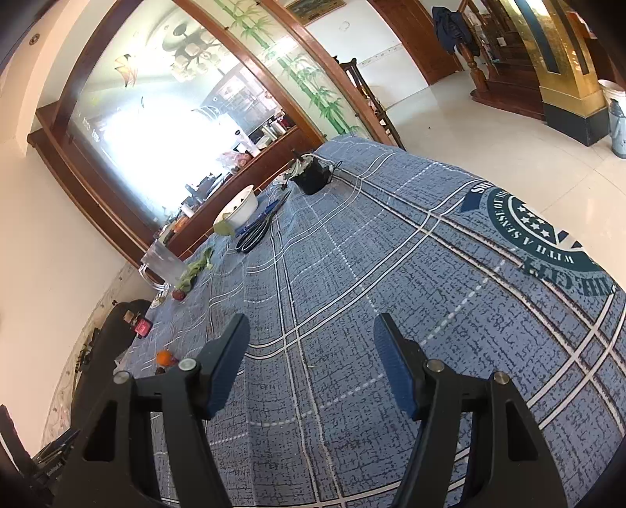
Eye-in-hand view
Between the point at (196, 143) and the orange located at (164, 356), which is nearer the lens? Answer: The orange located at (164, 356) is in front.
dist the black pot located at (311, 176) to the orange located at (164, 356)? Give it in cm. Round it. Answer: Straight line: 41 centimetres.
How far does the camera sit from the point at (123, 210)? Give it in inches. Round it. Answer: Somewhere near 48 inches.
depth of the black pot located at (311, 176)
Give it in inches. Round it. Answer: Maybe 16 inches.
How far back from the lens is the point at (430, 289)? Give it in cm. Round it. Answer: Estimated at 14 centimetres.
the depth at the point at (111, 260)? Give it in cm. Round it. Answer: The depth is 142 centimetres.
